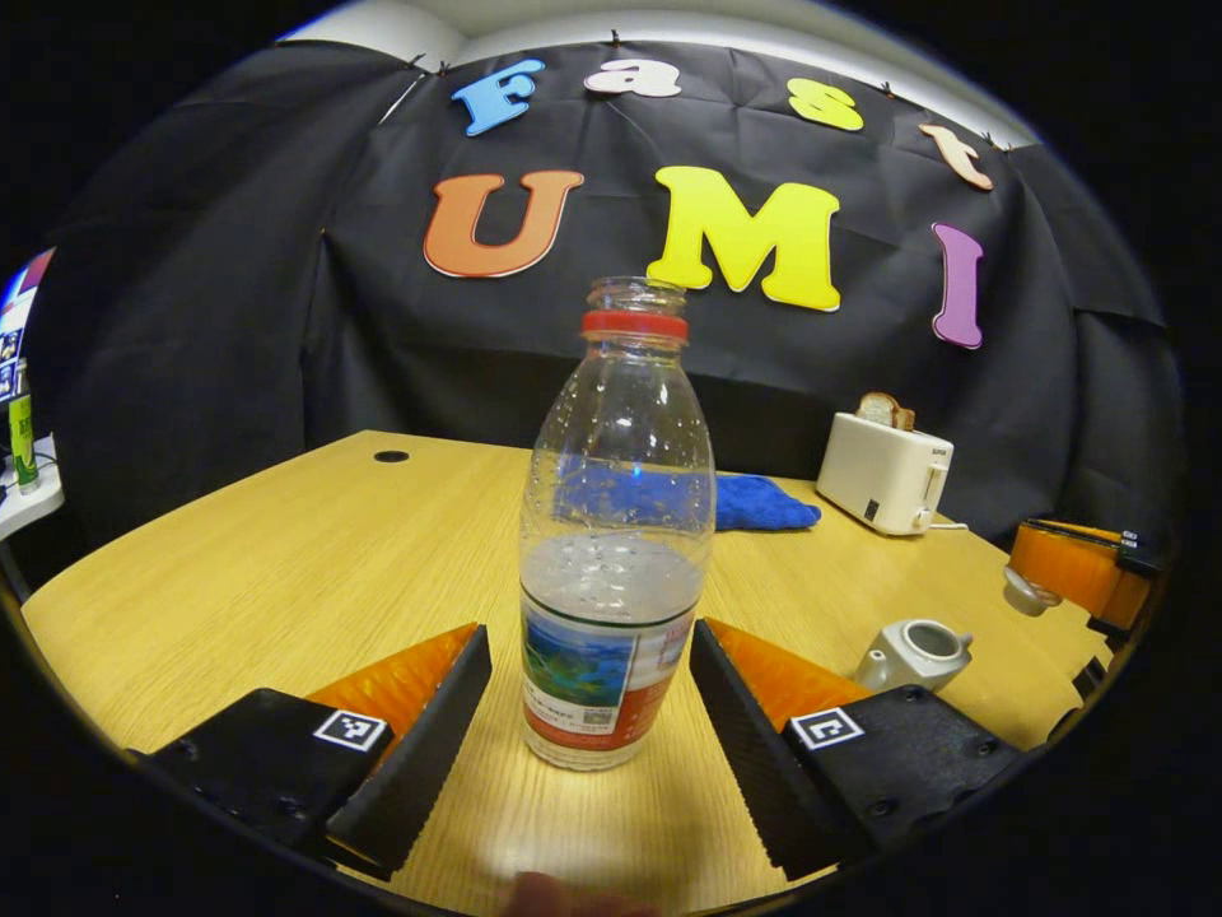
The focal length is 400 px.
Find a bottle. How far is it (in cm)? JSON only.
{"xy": [620, 475], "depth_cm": 9.8}
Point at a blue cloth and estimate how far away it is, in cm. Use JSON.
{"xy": [756, 507], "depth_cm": 42.8}
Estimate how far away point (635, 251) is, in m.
0.568
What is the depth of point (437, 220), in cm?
56.6
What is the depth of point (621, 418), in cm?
9.9
